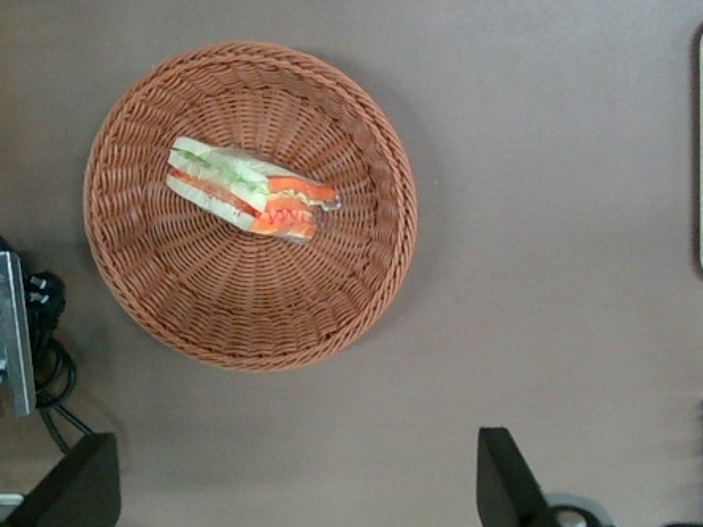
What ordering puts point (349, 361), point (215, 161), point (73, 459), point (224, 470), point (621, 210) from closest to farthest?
point (73, 459)
point (215, 161)
point (621, 210)
point (349, 361)
point (224, 470)

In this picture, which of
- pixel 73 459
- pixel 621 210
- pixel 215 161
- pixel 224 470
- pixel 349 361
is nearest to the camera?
pixel 73 459

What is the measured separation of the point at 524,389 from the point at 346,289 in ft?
0.711

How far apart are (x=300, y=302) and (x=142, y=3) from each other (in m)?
0.310

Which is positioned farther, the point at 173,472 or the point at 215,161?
the point at 173,472

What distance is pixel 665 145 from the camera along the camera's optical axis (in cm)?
55.9

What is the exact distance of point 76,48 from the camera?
22.28 inches

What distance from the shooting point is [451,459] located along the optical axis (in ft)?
2.173

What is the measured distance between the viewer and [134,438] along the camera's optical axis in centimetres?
67.4

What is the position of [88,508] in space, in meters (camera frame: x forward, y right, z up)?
(0.134, -0.055, -0.051)

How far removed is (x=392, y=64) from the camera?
1.817ft

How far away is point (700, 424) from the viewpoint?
636 millimetres

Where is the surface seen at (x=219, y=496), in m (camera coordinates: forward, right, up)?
(0.689, -0.141, -0.250)

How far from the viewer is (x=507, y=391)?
0.637m

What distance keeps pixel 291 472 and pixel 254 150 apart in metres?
0.346

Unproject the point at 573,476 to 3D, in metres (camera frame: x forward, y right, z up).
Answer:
(0.661, 0.239, -0.229)

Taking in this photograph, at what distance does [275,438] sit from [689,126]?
1.700ft

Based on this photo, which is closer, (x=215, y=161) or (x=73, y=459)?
(x=73, y=459)

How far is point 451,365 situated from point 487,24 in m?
0.335

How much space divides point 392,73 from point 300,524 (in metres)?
0.489

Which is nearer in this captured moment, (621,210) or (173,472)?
(621,210)

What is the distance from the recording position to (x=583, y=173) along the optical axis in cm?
57.1

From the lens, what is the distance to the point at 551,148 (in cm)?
56.7
